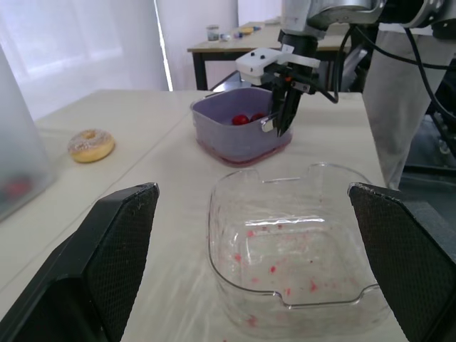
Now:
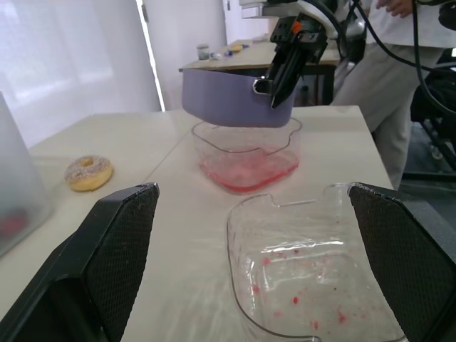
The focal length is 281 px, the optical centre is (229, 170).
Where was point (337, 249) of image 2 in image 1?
[318, 226]
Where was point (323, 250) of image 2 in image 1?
[305, 226]
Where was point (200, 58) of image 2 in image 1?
[209, 39]
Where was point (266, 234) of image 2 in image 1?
[253, 209]
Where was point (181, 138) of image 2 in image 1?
[182, 117]
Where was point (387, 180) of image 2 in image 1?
[377, 166]
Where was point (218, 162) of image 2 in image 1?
[214, 140]
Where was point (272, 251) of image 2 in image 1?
[257, 224]
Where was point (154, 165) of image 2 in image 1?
[154, 141]
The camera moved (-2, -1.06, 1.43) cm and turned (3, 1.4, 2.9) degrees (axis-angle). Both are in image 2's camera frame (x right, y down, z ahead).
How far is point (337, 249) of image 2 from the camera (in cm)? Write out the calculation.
In image 1: (318, 226)
Lens distortion: small
With the camera's turn undone = (318, 226) rotated by (-3, -1.4, -2.9) degrees = (315, 237)
Disparity in x = 315 - 337 = -22 px
Pixels from centre = 315 - 229 = 86 px
Depth = (focal length * move right - pixels from centre * move ahead) / disparity = (281 * (-2) - 86 * 1.43) / (-22) = (-562 - 122.98) / (-22) = -684.98 / (-22) = 31.1 cm
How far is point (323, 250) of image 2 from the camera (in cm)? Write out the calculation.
In image 1: (305, 226)
Lens distortion: small
With the camera's turn undone = (305, 226) rotated by (-3, -1.4, -2.9) degrees = (302, 237)
Disparity in x = 302 - 323 = -21 px
Pixels from centre = 302 - 229 = 73 px
Depth = (focal length * move right - pixels from centre * move ahead) / disparity = (281 * (-2) - 73 * 1.43) / (-21) = (-562 - 104.39) / (-21) = -666.39 / (-21) = 31.7 cm
